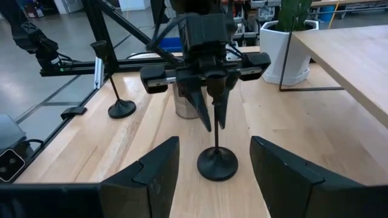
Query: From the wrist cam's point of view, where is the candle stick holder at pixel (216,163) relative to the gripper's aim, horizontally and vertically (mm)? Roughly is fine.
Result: 26 millimeters to the right and 145 millimeters down.
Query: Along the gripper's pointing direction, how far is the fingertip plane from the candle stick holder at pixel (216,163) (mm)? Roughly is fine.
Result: 183 millimeters.
